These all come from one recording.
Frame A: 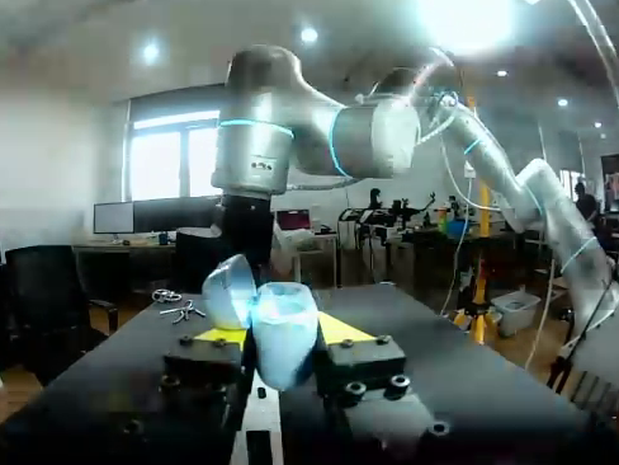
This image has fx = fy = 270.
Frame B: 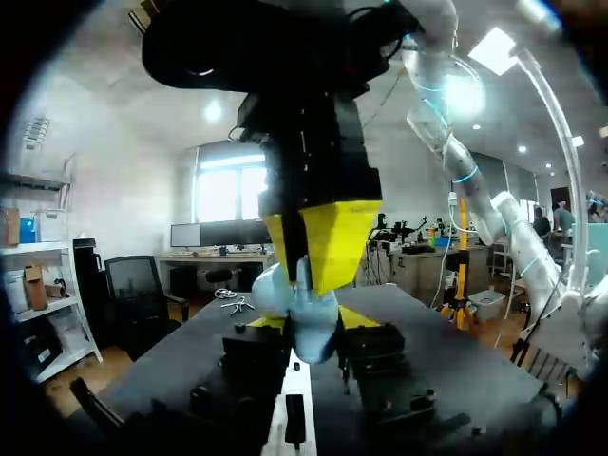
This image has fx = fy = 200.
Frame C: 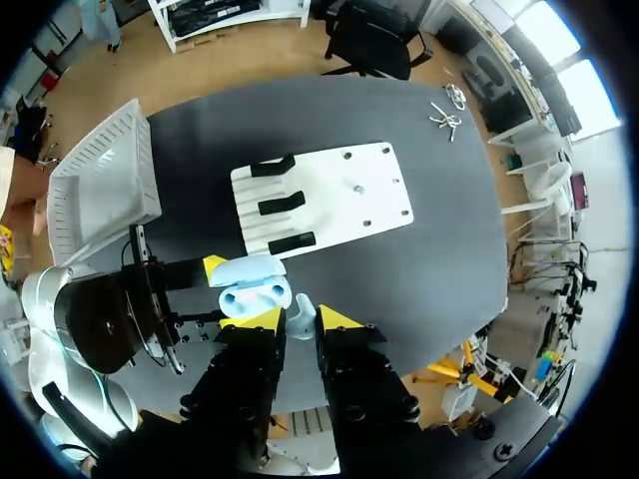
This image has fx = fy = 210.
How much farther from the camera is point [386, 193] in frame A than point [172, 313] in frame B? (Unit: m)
1.08 meters
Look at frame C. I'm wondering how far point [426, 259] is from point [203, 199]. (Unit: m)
Approx. 0.43 meters
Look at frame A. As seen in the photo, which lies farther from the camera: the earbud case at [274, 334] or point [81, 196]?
Point [81, 196]
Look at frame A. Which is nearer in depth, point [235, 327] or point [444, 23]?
Point [235, 327]
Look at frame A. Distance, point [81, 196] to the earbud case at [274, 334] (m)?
Approx. 3.14 meters
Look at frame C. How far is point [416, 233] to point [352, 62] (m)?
Approx. 1.28 meters
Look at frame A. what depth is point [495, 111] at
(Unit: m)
Approx. 2.75 meters
